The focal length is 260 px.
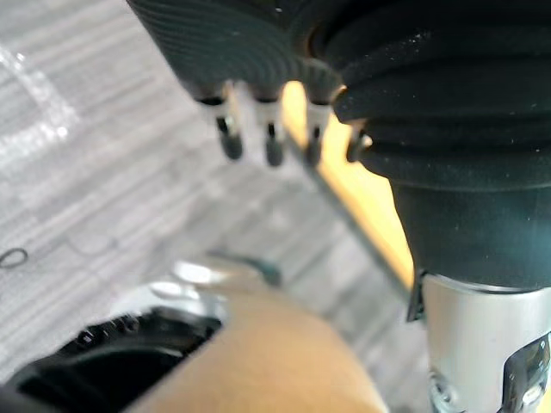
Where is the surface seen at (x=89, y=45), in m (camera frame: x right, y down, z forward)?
(-0.414, -0.364, 0.552)

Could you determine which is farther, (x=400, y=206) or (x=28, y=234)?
(x=28, y=234)

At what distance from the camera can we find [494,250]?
60 mm

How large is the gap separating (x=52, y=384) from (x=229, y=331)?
98 mm

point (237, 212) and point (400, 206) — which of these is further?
point (237, 212)

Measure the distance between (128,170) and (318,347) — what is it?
1.778ft

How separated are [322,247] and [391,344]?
290 millimetres

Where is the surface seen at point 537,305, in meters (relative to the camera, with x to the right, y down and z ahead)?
(0.061, 0.022, 0.062)

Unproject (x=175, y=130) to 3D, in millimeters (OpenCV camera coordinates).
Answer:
(-237, -188, 574)

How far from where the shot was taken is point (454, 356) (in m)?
0.08

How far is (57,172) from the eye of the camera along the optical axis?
507mm

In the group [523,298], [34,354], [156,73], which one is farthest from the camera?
[156,73]

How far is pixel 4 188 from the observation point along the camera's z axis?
48.0 cm

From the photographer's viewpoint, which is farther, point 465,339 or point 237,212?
point 237,212

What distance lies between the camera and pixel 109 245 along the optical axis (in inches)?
20.24

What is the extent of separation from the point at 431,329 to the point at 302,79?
0.10m

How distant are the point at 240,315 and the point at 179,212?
17.07 inches

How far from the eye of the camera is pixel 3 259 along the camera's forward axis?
464mm

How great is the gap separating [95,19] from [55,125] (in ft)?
0.84

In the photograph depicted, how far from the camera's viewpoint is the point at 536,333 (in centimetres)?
6.4

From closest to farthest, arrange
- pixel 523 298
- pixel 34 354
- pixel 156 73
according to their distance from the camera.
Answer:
pixel 523 298
pixel 34 354
pixel 156 73

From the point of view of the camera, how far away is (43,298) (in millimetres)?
474

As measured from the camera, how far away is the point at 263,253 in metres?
0.59
